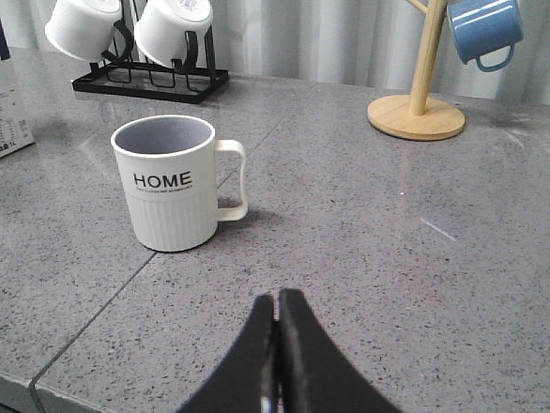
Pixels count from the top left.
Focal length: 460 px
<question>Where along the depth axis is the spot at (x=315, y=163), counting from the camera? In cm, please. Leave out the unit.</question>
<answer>53.6</answer>
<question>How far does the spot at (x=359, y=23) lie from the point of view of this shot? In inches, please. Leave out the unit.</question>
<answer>29.7</answer>
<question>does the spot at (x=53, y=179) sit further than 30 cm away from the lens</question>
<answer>yep</answer>
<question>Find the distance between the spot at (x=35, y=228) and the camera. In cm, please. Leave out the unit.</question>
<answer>42.7</answer>
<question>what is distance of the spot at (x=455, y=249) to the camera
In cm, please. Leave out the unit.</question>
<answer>40.5</answer>
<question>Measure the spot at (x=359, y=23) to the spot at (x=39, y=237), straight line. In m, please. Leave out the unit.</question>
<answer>0.584</answer>
